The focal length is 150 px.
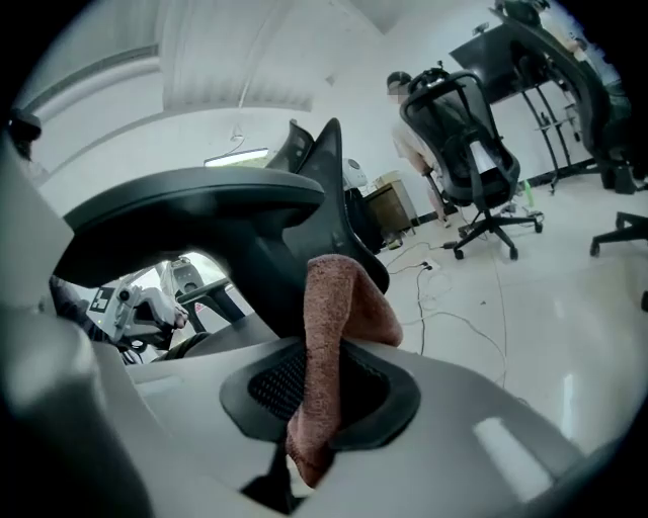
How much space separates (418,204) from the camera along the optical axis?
2.041 metres

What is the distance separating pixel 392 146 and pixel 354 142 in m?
0.618

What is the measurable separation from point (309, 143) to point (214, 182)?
21.12 inches

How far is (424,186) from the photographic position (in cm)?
185.4

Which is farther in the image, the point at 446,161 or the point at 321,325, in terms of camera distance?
the point at 446,161

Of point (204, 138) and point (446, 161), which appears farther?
point (204, 138)

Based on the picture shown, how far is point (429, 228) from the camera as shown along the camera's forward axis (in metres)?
1.759

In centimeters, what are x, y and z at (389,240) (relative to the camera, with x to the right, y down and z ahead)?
(87.3, -27.1, 195.4)

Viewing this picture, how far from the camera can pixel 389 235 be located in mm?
2032

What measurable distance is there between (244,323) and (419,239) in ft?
6.119

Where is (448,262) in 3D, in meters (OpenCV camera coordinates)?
(0.876, 0.015, 0.912)

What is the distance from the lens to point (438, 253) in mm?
1091

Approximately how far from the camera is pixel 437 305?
0.656 m

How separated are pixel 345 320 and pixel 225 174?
0.398 feet

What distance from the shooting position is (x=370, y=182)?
89.05 inches

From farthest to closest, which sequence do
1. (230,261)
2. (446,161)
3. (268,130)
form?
(268,130), (446,161), (230,261)

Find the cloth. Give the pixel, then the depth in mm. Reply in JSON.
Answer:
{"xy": [329, 333], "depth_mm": 91}

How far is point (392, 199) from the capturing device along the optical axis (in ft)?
6.028
